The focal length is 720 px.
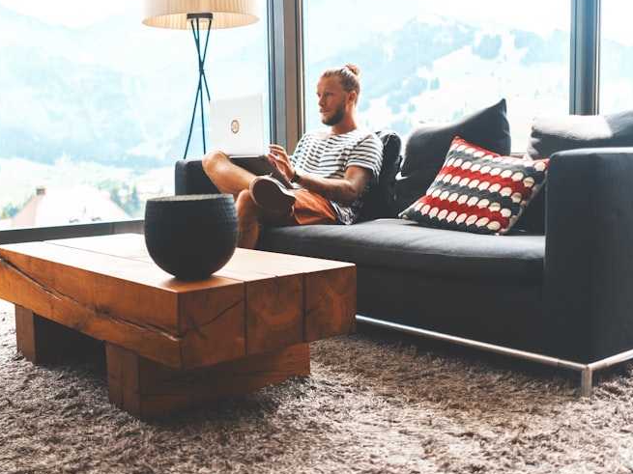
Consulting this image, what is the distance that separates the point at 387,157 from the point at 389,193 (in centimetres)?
16

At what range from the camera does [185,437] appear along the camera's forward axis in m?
1.64

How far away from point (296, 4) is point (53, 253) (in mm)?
3066

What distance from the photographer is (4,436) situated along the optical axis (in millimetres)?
1633

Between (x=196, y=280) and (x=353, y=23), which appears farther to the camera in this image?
(x=353, y=23)

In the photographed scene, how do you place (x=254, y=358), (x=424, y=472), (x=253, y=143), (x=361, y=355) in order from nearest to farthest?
1. (x=424, y=472)
2. (x=254, y=358)
3. (x=361, y=355)
4. (x=253, y=143)

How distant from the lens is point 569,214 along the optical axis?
1.95 meters

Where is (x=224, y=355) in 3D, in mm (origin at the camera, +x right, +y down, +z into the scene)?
(-205, 265, 1594)

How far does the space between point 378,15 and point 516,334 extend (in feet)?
9.14

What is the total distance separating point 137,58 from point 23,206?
1.19 meters

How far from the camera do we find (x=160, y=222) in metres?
1.65

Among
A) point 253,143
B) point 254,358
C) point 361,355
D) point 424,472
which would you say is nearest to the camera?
point 424,472

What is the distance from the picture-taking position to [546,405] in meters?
1.89

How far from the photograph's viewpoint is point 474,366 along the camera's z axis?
7.30 ft

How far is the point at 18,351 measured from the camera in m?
2.36

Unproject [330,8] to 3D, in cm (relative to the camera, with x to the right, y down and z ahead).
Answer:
(8, -146, 460)

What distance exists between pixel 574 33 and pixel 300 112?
1926 mm

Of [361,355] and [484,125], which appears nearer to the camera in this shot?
[361,355]

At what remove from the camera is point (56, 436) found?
163 cm

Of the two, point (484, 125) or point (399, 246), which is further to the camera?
point (484, 125)

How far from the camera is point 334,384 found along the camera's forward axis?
2051 millimetres

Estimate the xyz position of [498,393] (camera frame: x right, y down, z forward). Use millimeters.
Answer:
(482, 418, 1980)

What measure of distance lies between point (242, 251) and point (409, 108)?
2305 millimetres
